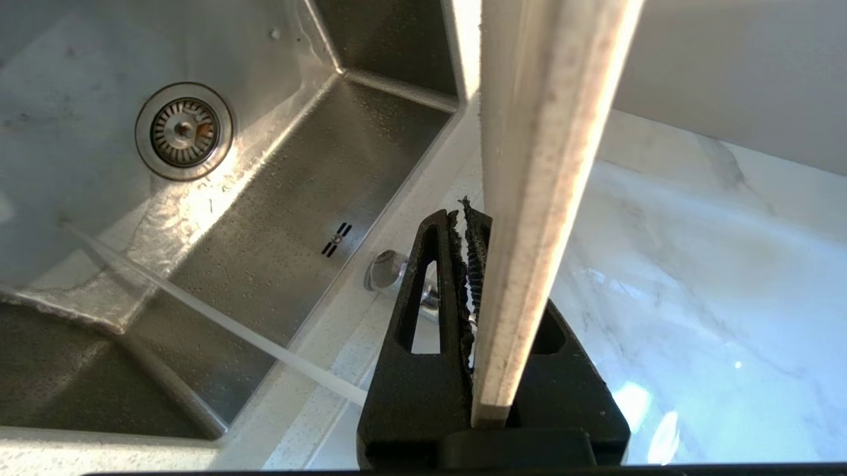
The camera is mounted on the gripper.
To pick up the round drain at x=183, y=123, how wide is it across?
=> approximately 10.9 cm
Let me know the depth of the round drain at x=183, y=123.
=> approximately 48.6 cm
